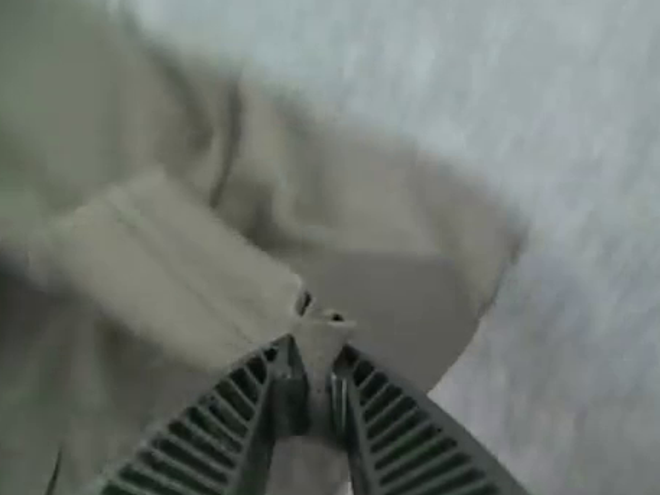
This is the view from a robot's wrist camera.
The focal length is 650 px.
farther target (point (556,59), point (373,450))	point (556,59)
point (591,127) distance from viewpoint (centimeters)	30.2
direct distance point (207,136)–point (591,127) (centimeters)	17.5
